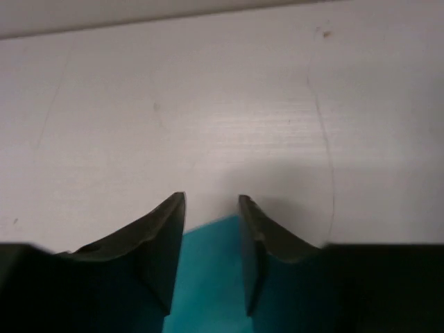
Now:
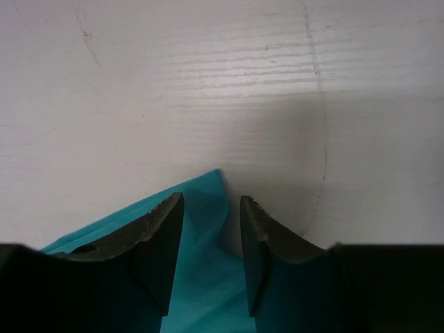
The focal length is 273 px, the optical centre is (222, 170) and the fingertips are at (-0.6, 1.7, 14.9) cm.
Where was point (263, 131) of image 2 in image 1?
[283, 181]
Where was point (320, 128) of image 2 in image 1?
[328, 182]
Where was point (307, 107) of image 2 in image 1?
[319, 166]
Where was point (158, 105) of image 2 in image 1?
[205, 160]
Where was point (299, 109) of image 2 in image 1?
[312, 167]
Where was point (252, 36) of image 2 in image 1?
[279, 112]
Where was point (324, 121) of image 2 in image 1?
[331, 177]
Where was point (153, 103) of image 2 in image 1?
[201, 159]
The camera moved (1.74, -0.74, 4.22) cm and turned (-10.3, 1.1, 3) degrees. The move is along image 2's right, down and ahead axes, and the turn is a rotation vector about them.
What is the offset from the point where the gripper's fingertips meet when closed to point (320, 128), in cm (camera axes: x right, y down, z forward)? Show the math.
Same point in image 1: (328, 182)
Lens distortion: small
Corrected for the turn = (328, 182) rotated by (10.3, -1.1, -3) degrees = (322, 127)
Parallax in x = 322 - 320 = 2 px, too small to triangulate
Depth ≈ 13.5 cm
Right of the camera = (x - centre x) * depth / focal length = (320 - 222) * 13.5 / 273 = 4.8 cm
Down from the camera = (y - centre y) * depth / focal length = (128 - 170) * 13.5 / 273 = -2.1 cm
From the fingertips = (right, down, depth) - fingertips = (4.8, -2.1, 13.5) - (-0.6, 1.7, 14.9) = (5.4, -3.8, -1.4) cm
Between the fingers? no
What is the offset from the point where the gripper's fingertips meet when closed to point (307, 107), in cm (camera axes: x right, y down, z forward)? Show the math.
Same point in image 1: (319, 166)
Lens distortion: small
Corrected for the turn = (319, 166) rotated by (10.3, -1.1, -3) degrees = (313, 111)
Parallax in x = 313 - 307 = 6 px, too small to triangulate
Depth ≈ 13.4 cm
Right of the camera = (x - centre x) * depth / focal length = (307 - 222) * 13.4 / 273 = 4.2 cm
Down from the camera = (y - centre y) * depth / focal length = (107 - 170) * 13.4 / 273 = -3.1 cm
From the fingertips = (right, down, depth) - fingertips = (4.2, -3.1, 13.4) - (-0.6, 1.7, 14.9) = (4.8, -4.8, -1.5) cm
Between the fingers? no
